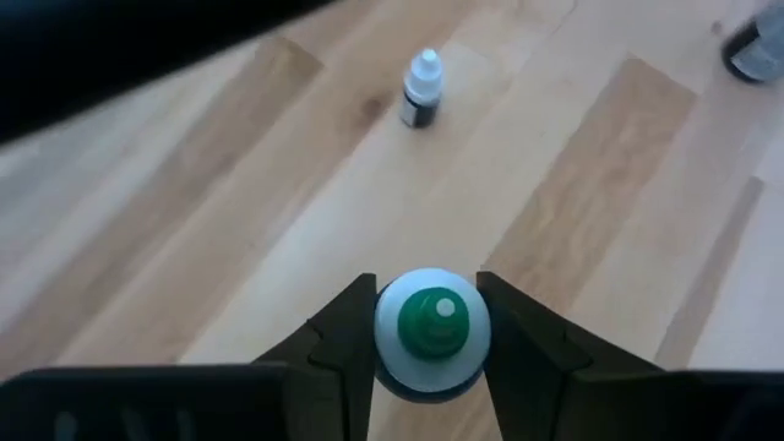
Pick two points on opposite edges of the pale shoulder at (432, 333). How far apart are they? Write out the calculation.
Physical size ≈ 3.1 cm
Edges: (432, 268), (432, 402)
Size in pixels = 402 − 268 = 134 px
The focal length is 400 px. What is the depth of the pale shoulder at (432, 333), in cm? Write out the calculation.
Distance = focal length × physical size / size in pixels = 400 × 3.1 / 134 = 9.3 cm
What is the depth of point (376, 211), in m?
0.206
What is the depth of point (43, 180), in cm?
20.3
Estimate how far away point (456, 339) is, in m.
0.082
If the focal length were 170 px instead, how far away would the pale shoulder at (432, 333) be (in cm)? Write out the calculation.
Distance = focal length × physical size / size in pixels = 170 × 3.1 / 134 = 3.9 cm
